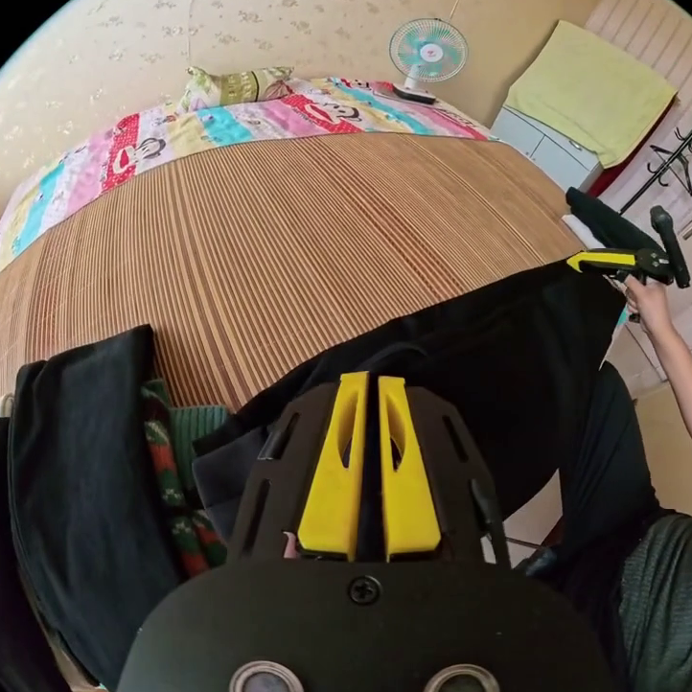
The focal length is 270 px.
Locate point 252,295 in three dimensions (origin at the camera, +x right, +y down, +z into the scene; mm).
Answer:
(-136, -74, 382)

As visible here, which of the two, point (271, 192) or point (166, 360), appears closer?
point (166, 360)

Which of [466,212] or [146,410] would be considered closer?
[146,410]

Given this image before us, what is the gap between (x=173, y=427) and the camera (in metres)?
0.264

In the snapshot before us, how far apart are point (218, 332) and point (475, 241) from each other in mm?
520

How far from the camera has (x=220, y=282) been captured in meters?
0.387

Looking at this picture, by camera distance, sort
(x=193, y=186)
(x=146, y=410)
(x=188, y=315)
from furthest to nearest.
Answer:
(x=193, y=186)
(x=188, y=315)
(x=146, y=410)

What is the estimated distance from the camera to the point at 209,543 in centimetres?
20.5

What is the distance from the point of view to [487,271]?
18.78 inches

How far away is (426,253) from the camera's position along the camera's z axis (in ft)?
1.543

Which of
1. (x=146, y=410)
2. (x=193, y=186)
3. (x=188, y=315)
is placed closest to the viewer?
(x=146, y=410)

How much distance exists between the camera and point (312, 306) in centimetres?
38.2

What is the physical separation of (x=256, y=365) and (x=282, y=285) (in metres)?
0.131

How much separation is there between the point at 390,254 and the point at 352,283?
0.101m

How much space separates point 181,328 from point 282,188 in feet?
1.190

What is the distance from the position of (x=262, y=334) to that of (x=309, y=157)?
0.528m

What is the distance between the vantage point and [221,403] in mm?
303

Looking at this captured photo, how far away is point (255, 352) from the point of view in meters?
0.340

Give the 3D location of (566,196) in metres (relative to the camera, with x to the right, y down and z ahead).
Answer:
(0.800, -0.599, 0.718)

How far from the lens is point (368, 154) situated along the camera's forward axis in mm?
642

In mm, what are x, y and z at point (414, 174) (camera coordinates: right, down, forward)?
(164, -451, 619)

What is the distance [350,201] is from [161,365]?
45.1cm

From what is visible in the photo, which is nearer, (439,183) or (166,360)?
(166,360)
